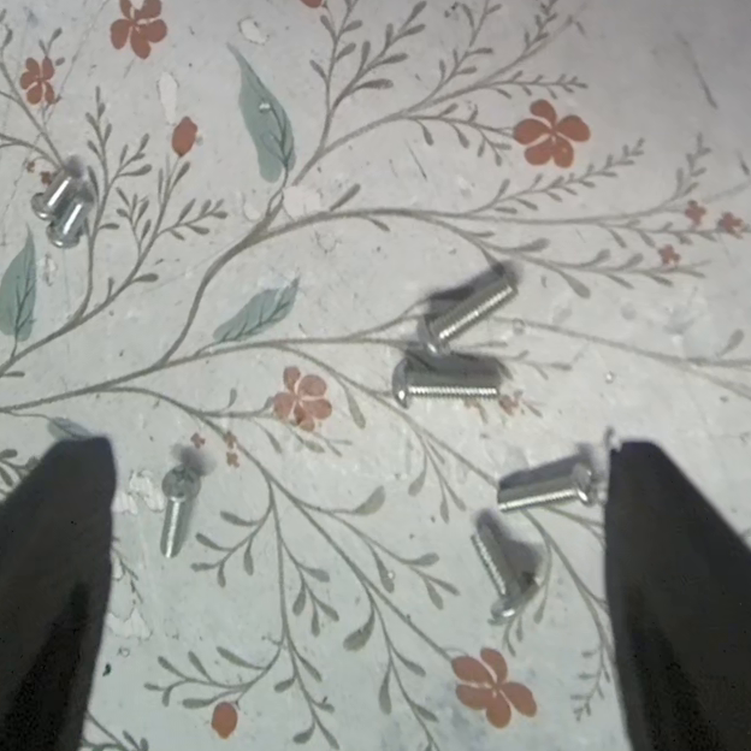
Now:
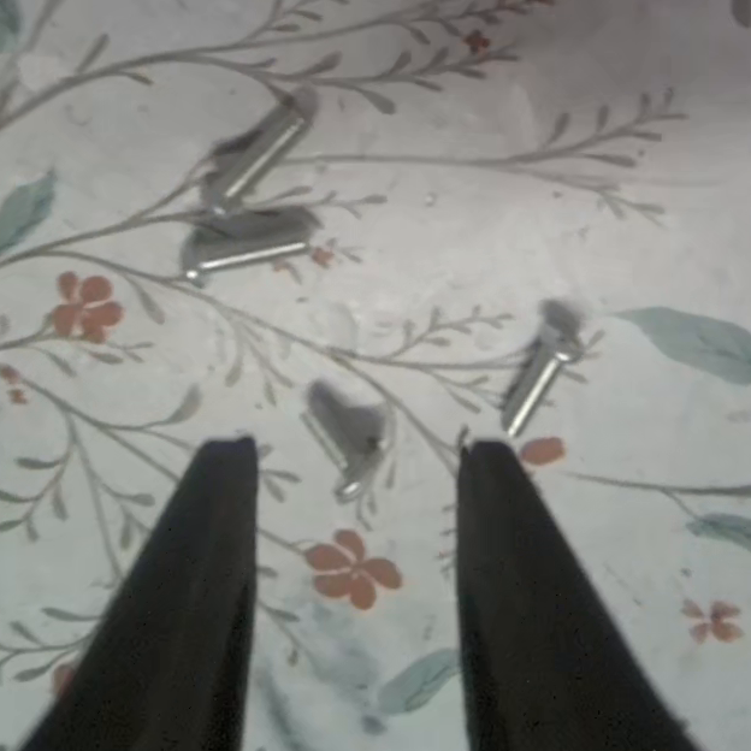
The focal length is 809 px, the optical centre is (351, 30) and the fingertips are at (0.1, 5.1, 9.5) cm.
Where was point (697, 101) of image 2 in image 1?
out of view
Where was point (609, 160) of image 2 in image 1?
out of view
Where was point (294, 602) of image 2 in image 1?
[435, 703]
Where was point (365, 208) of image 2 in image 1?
[551, 371]
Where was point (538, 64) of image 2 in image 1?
[720, 284]
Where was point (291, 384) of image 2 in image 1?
[464, 507]
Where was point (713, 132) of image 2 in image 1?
out of view
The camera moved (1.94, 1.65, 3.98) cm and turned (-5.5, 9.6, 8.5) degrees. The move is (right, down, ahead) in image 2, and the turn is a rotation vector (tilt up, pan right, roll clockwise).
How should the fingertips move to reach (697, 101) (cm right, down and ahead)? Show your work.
Same point in image 1: out of view, so can't triangulate
Estimated depth ≈ 13.4 cm
Right of the camera = (x − centre x) × depth ÷ focal length = (697 − 351) × 13.4 ÷ 809 = 5.7 cm
Down from the camera = (y − centre y) × depth ÷ focal length = (101 − 30) × 13.4 ÷ 809 = 1.2 cm
From the fingertips = (right, down, depth) − fingertips = (5.7, 1.2, 13.4) − (0.1, 5.1, 9.5) = (5.6, -3.9, 3.9) cm
If I closed now, would that point be between the fingertips? no
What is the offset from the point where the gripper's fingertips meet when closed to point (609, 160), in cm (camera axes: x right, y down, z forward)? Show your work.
Same point in image 1: out of view, so can't triangulate
Estimated depth ≈ 13.9 cm
Right of the camera = (x − centre x) × depth ÷ focal length = (609 − 351) × 13.9 ÷ 809 = 4.4 cm
Down from the camera = (y − centre y) × depth ÷ focal length = (160 − 30) × 13.9 ÷ 809 = 2.2 cm
From the fingertips = (right, down, depth) − fingertips = (4.4, 2.2, 13.9) − (0.1, 5.1, 9.5) = (4.3, -2.9, 4.4) cm
If I closed now, would that point be between the fingertips? no
